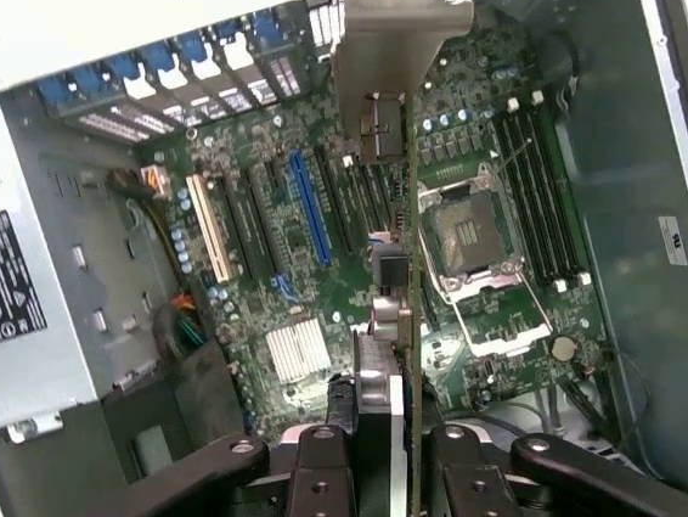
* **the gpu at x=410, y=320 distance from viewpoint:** 125 millimeters
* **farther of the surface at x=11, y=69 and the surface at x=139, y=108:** the surface at x=139, y=108
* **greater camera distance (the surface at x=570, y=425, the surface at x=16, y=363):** the surface at x=570, y=425
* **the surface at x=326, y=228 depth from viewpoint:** 386 millimeters
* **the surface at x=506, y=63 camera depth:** 374 millimeters
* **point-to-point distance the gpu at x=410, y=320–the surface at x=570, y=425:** 362 millimeters
